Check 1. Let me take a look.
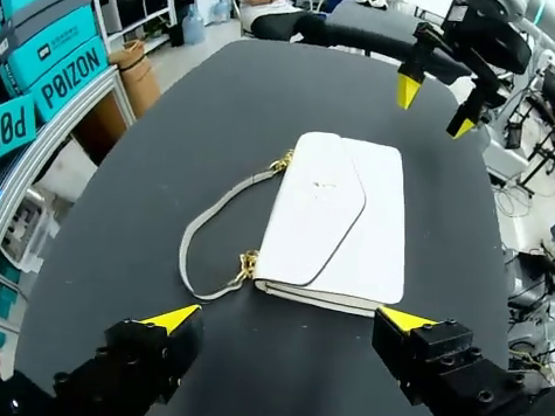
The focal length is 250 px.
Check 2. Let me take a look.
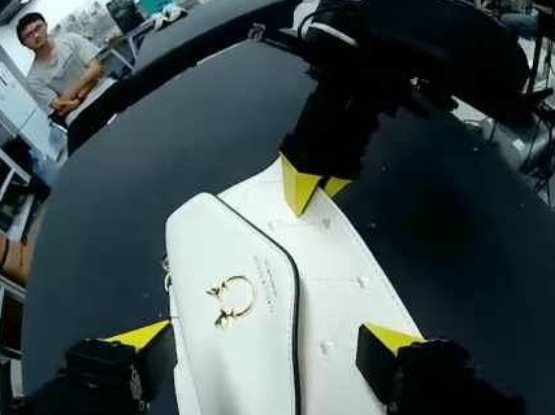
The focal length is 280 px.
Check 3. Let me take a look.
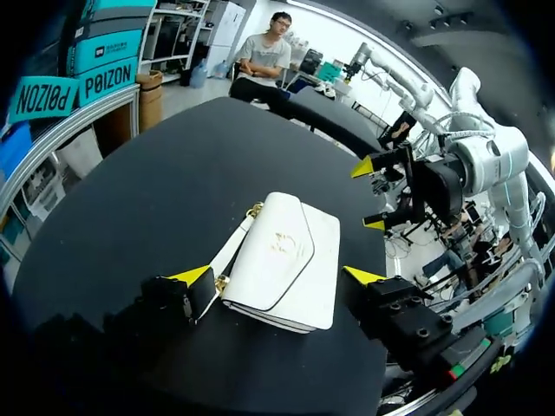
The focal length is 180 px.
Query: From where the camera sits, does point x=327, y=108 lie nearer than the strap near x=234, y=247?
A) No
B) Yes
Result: A
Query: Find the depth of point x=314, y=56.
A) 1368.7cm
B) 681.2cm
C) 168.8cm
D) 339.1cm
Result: D
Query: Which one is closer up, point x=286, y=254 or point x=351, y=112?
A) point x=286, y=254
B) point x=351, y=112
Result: A
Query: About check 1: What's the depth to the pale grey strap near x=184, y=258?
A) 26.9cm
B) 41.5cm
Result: A
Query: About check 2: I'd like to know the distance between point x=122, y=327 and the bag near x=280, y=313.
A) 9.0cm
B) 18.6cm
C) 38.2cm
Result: B
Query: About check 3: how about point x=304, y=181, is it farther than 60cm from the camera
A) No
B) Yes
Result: A
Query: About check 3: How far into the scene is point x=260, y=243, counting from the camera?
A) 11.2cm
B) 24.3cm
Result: B
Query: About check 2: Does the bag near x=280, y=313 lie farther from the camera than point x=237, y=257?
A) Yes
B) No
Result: B
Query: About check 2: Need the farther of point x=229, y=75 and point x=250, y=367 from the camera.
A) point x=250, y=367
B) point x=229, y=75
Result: B
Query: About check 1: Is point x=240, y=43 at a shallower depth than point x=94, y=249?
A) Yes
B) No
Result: B
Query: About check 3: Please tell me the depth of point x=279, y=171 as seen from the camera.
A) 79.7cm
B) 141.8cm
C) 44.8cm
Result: C
